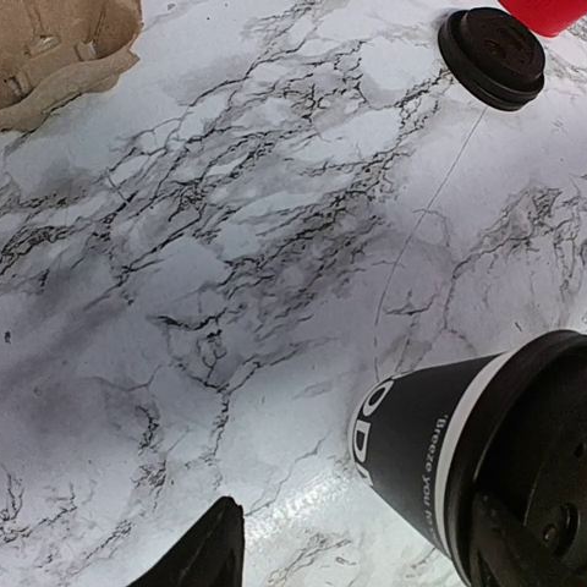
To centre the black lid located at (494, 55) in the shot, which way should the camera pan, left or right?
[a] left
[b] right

[b]

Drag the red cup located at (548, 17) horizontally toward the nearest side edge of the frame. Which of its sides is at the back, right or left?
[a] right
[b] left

[b]

